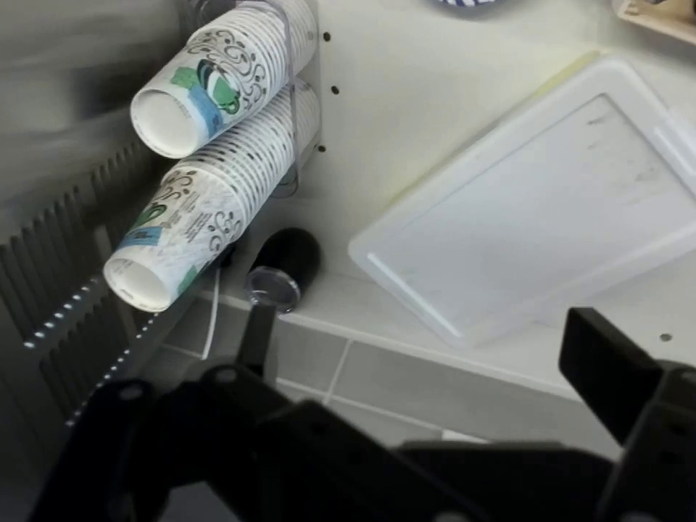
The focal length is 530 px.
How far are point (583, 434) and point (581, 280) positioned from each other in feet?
0.947

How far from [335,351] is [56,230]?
0.475 metres

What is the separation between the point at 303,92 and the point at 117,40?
0.703 feet

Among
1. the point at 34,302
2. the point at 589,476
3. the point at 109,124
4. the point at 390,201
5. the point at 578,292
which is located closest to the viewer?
the point at 589,476

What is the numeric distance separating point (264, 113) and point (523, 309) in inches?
14.24

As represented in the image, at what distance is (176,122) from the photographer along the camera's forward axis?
42.8cm

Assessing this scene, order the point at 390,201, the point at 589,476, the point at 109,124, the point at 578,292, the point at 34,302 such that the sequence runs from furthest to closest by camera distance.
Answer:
1. the point at 390,201
2. the point at 578,292
3. the point at 109,124
4. the point at 34,302
5. the point at 589,476

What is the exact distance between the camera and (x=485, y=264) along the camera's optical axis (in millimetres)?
596

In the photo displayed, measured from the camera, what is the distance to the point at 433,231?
58.6 centimetres

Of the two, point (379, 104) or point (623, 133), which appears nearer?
point (623, 133)

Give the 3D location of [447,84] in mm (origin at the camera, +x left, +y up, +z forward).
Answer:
(-106, 189, 578)

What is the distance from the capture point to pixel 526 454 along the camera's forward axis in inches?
3.79

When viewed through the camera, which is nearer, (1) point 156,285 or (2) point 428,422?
(1) point 156,285

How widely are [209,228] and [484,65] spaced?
0.325 meters

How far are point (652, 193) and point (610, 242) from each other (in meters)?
0.064

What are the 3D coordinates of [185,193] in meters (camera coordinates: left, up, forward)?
(0.143, 0.059, 0.461)

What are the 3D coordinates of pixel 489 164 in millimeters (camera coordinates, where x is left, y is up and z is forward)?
(-133, 92, 513)

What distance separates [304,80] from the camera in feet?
2.011

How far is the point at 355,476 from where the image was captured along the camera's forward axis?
0.080 meters

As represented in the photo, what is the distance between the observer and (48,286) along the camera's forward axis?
0.420m

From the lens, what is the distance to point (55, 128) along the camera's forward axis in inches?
15.44

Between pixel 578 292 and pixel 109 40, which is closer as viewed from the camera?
pixel 109 40

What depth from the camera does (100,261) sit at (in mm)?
481
